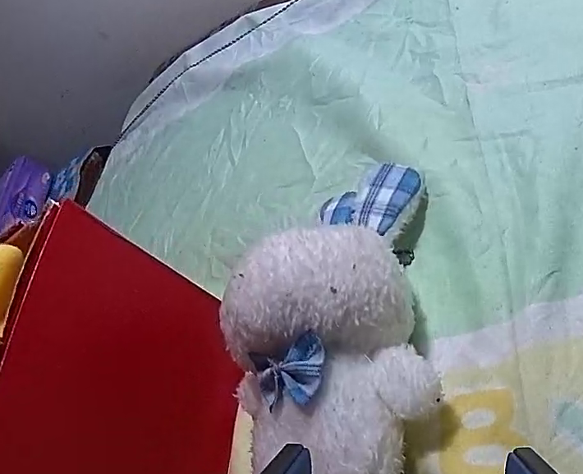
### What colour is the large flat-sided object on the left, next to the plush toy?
Red

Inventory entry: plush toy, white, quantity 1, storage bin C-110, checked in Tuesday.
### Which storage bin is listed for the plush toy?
C-110

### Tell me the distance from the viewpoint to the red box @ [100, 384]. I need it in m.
0.256 metres

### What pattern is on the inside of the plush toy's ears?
They have a plaid check pattern.

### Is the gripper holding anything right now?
No, nothing

